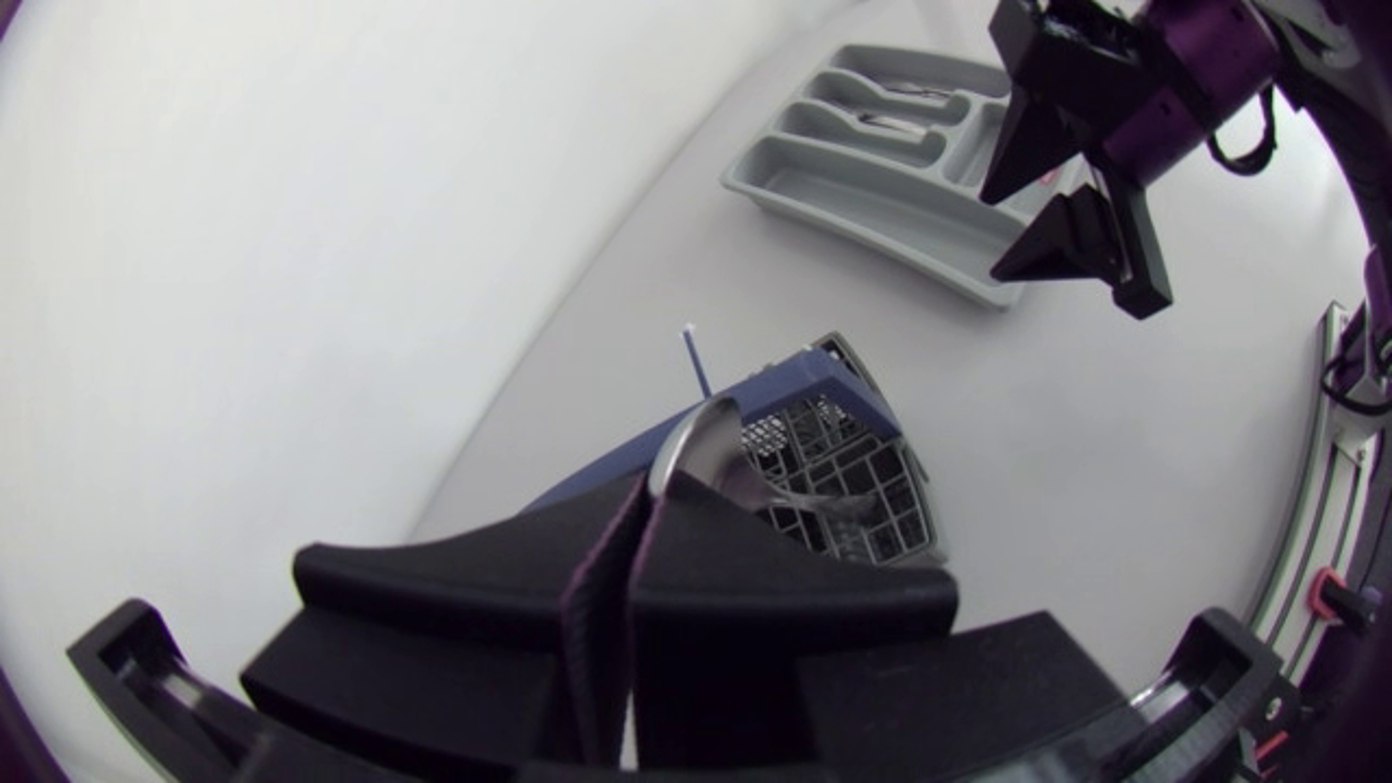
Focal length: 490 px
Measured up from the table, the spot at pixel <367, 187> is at 349 mm.
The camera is 376 mm above the table.
